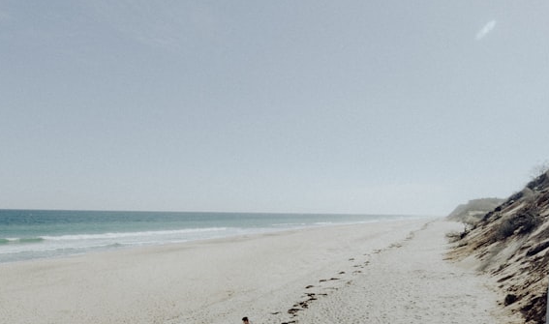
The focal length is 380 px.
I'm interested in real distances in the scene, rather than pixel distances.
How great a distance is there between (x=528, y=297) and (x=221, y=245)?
34718 mm

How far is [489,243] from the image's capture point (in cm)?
2209

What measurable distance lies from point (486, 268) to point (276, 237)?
1428 inches

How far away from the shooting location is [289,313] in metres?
15.1

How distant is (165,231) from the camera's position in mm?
72590

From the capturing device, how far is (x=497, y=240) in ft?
70.6

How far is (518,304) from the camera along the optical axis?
38.8ft

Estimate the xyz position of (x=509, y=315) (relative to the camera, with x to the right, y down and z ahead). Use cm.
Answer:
(732, 484, 1137)

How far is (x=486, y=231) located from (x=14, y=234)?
210 ft

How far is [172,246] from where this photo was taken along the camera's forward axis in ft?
141

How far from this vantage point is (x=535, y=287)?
12111 mm

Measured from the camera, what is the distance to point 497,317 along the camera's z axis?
38.0 ft

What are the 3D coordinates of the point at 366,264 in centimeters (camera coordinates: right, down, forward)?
(637, 724, 2568)

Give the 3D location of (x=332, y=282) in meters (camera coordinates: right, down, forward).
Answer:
(3.21, 6.79, 20.41)

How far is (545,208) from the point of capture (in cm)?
2009
